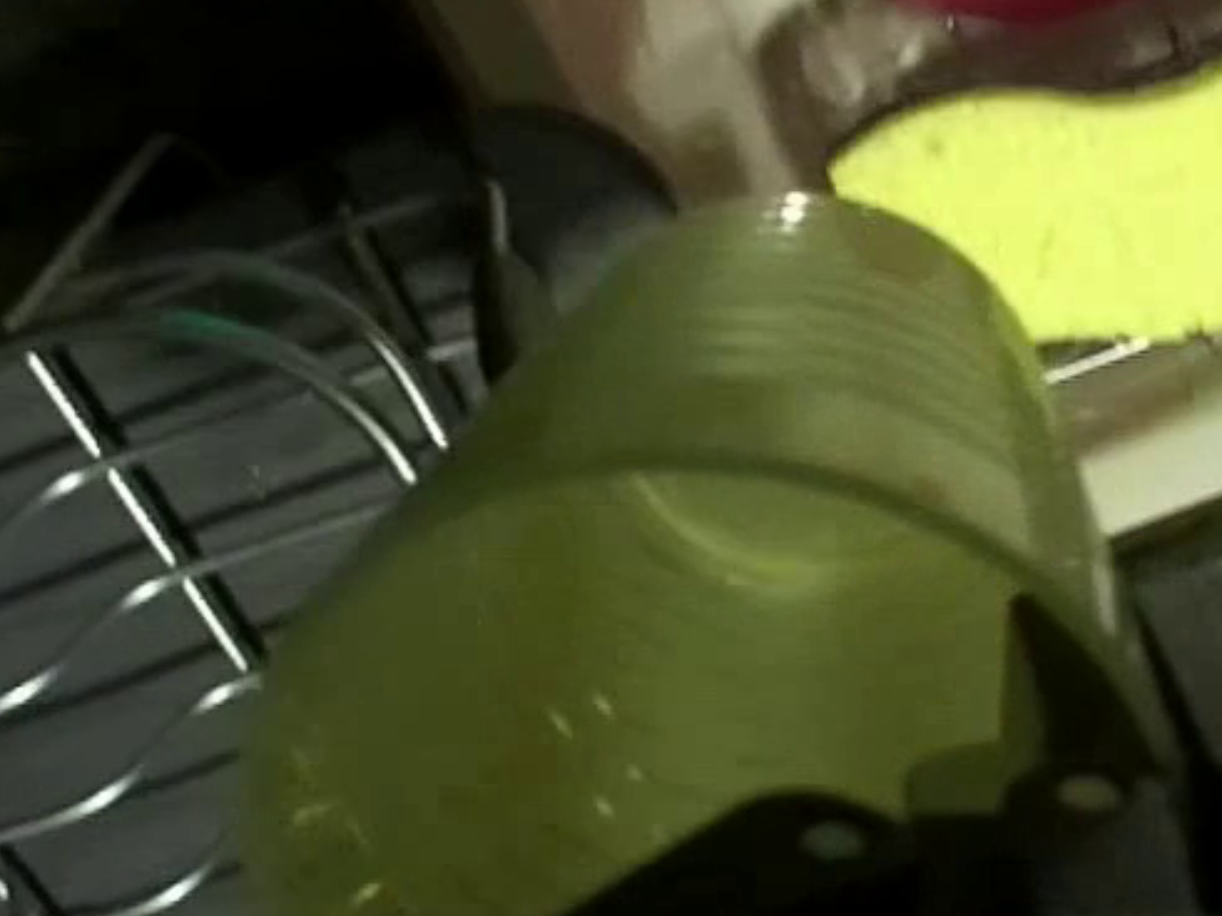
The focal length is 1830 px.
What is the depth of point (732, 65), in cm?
55.8
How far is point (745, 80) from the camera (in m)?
0.561
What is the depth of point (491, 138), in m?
0.366
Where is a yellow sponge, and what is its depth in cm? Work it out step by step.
Location: (1126, 205)
Edges: (1057, 92), (1104, 337)
Apparent size = √((1104 − 1057)² + (337 − 92)²) = 249 px
Actual size ≈ 6.6 cm
Depth = focal length × actual size ÷ apparent size = 1830 × 6.6 ÷ 249 = 48.5 cm
